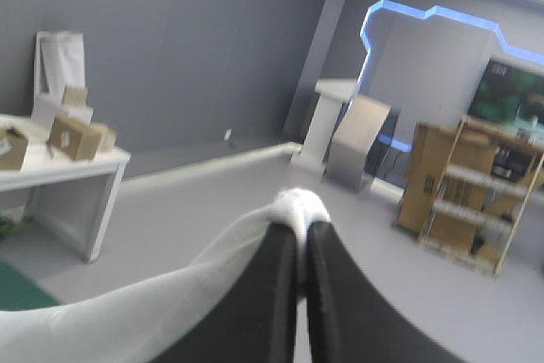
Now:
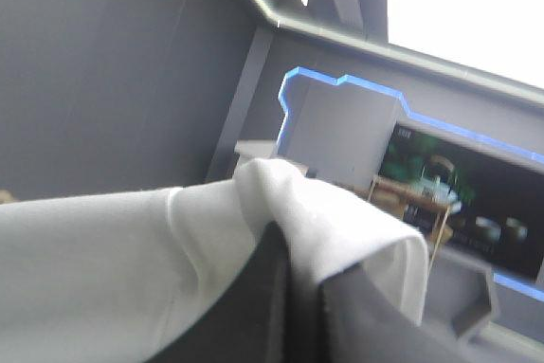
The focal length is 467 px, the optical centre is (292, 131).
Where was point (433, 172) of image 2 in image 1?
[530, 111]
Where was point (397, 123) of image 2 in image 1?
[491, 59]
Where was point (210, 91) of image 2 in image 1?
[291, 28]
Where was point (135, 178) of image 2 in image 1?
[220, 115]
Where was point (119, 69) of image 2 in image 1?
[202, 7]
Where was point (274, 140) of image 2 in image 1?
[355, 79]
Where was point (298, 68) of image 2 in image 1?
[382, 1]
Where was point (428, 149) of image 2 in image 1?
[526, 87]
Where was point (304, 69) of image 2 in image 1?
[389, 2]
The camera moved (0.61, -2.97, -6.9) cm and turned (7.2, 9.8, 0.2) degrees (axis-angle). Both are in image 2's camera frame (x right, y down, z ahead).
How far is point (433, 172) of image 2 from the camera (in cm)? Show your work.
Same point in image 1: (530, 111)
Lens distortion: small
Without the rotation = (530, 111) rotated by (-7.2, -9.8, -0.2) degrees = (437, 169)
Parallax in x = 437 − 433 = 4 px, too small to triangulate
Depth by eye ≈ 580.9 cm
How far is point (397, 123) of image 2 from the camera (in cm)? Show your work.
Same point in image 1: (491, 59)
Lens distortion: small
Without the rotation = (491, 59) rotated by (-7.2, -9.8, -0.2) degrees = (400, 120)
Parallax in x = 400 − 397 = 3 px, too small to triangulate
Depth by eye ≈ 608.5 cm
